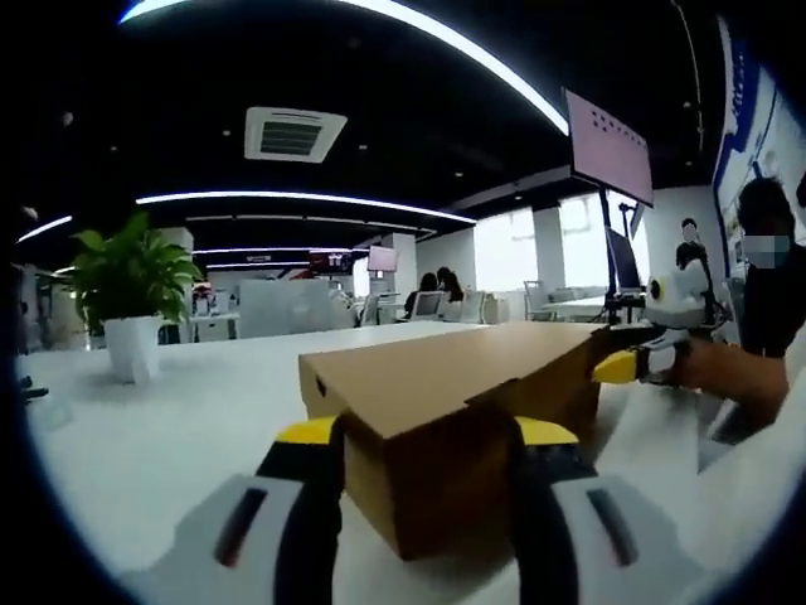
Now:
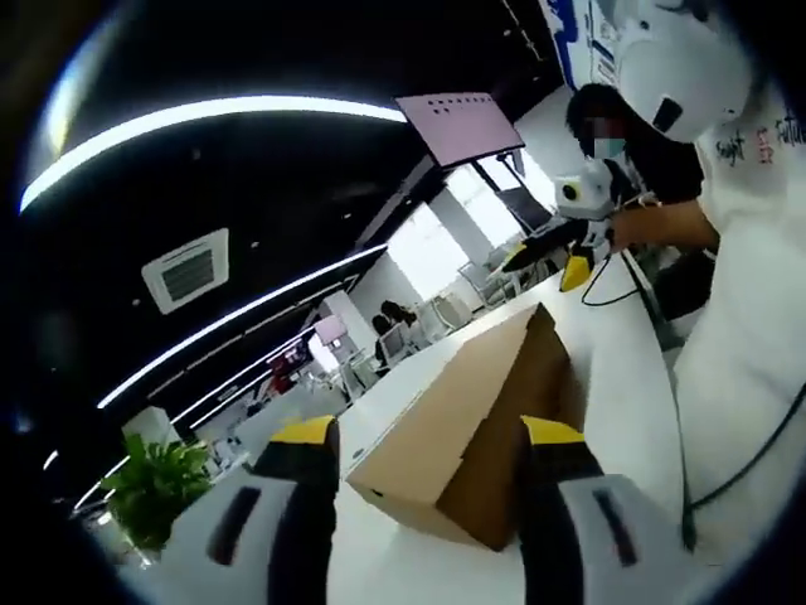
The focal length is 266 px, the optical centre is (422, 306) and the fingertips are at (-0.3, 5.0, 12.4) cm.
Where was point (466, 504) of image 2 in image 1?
[412, 475]
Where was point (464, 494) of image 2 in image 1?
[416, 461]
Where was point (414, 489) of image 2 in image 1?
[369, 408]
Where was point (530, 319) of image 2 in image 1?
[587, 338]
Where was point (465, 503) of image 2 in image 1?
[412, 473]
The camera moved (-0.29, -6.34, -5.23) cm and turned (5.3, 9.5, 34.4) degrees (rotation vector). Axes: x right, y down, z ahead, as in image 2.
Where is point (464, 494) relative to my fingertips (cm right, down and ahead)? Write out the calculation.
Same point in image 1: (416, 461)
Lens distortion: too large to triangulate
Depth ≈ 14.6 cm
Right of the camera ≈ 2.9 cm
Down from the camera ≈ 12.8 cm
From the fingertips = (right, down, depth) − fingertips = (2.9, 12.8, 14.6) − (-0.3, 5.0, 12.4) = (3.2, 7.8, 2.2) cm
Between the fingers? no
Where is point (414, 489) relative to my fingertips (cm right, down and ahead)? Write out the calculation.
Same point in image 1: (369, 408)
Lens distortion: too large to triangulate
Depth ≈ 15.7 cm
Right of the camera ≈ -0.5 cm
Down from the camera ≈ 13.1 cm
From the fingertips = (right, down, depth) − fingertips = (-0.5, 13.1, 15.7) − (-0.3, 5.0, 12.4) = (-0.2, 8.1, 3.3) cm
Between the fingers? no
